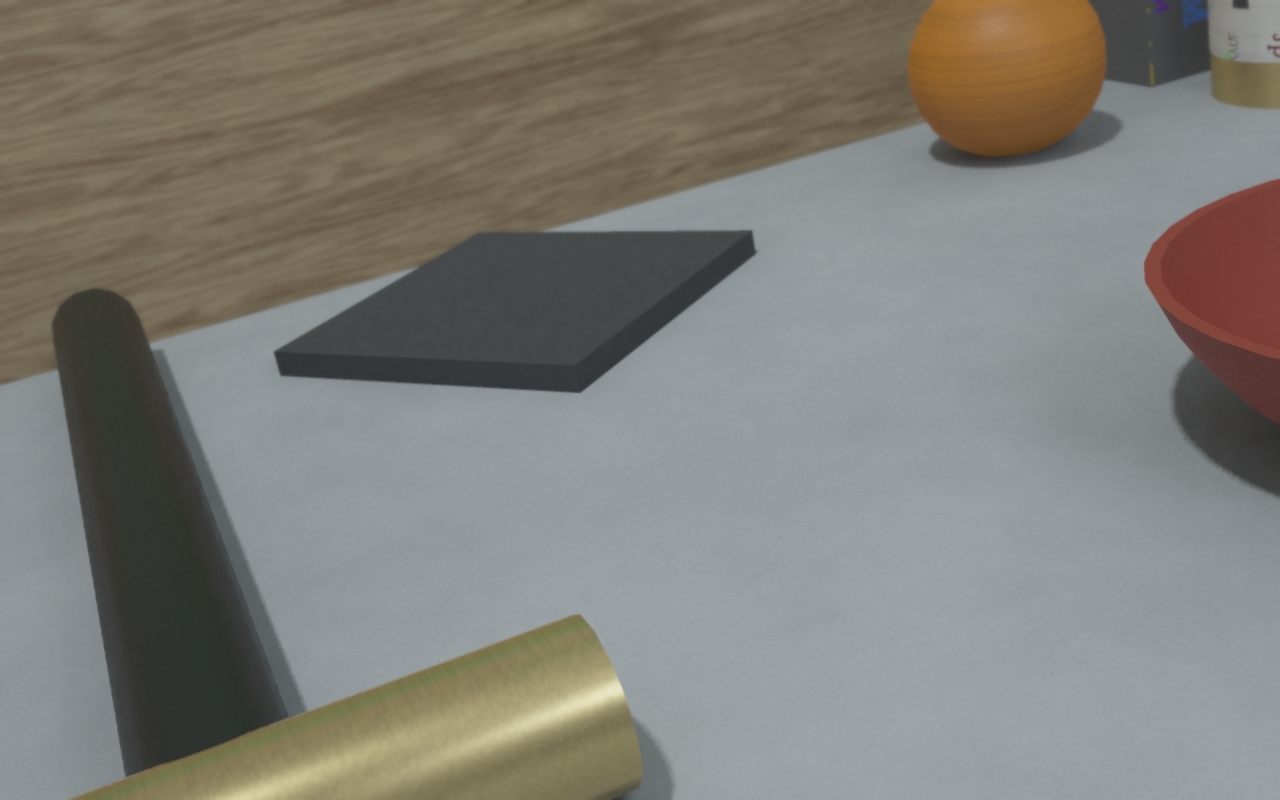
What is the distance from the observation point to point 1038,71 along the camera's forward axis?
0.464 m

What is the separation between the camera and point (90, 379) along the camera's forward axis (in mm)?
371

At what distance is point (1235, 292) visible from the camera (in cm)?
30.9

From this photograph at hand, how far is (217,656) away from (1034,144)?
0.332m

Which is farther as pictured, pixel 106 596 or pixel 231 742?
pixel 106 596

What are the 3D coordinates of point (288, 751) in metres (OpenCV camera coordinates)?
(-0.047, 0.047, 0.205)

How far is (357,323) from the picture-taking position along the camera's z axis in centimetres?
43.3

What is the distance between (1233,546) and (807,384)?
117 mm

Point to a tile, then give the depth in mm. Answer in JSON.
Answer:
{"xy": [520, 309], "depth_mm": 419}

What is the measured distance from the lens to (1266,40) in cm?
48.7

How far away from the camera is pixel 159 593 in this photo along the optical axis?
0.256m

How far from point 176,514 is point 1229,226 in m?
0.216

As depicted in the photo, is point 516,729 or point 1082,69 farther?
point 1082,69

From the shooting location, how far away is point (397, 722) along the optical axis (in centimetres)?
20.8

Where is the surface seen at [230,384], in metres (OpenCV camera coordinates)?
(-0.113, -0.004, 0.427)

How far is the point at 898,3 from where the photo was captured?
92.4 centimetres

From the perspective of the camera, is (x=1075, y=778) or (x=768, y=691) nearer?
(x=1075, y=778)

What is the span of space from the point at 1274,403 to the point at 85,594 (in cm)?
23.3
